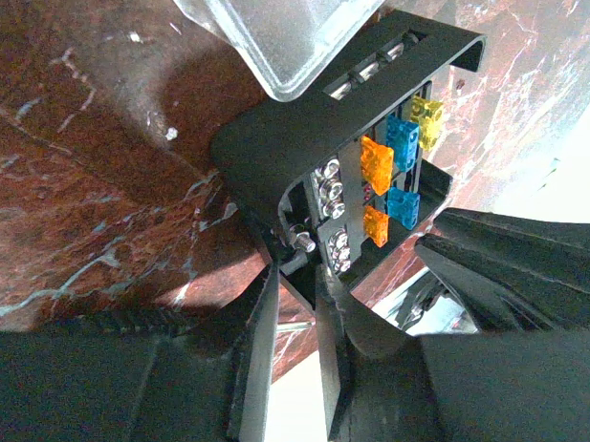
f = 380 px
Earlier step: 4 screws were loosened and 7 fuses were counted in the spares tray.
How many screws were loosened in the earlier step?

In the earlier step, 4 screws were loosened.

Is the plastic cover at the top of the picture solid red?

No, it is clear.

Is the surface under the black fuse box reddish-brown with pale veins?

Yes, it is.

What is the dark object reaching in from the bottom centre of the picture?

The gripper's fingers.

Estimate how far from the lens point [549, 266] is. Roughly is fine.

124mm.

